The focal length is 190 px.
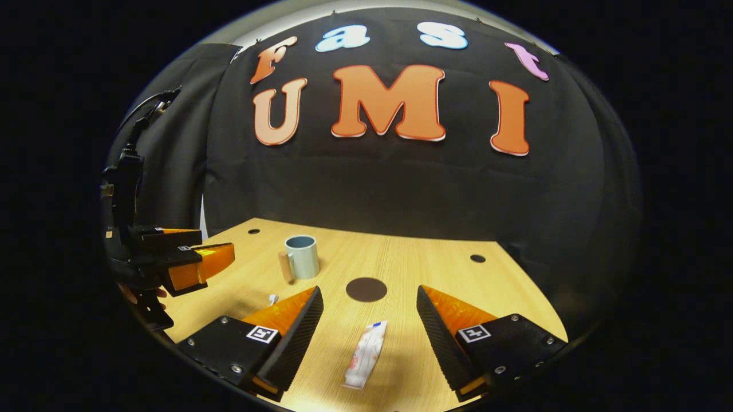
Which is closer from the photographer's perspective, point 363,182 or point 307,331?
point 307,331

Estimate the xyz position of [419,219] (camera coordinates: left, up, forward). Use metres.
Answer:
(-0.169, -0.031, 0.588)

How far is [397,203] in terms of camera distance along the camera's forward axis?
58.5 cm

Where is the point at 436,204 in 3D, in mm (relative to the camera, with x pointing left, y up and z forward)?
(-217, 24, 553)

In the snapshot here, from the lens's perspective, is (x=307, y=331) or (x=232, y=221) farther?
(x=232, y=221)

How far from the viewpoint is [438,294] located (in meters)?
0.119

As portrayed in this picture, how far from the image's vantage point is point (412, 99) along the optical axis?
43.2 cm

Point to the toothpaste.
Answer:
(365, 355)

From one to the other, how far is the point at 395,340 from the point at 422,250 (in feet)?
1.106

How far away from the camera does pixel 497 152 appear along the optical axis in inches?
16.73

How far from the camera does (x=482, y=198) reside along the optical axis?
50.3 cm

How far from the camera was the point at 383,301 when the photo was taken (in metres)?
0.307

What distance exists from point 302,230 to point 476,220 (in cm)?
62.4

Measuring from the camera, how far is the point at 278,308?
0.097m

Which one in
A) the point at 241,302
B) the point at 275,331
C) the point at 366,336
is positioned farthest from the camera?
the point at 241,302

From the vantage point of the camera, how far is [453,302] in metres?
0.104

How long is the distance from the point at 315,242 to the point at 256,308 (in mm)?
205

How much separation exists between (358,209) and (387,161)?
20.9 centimetres
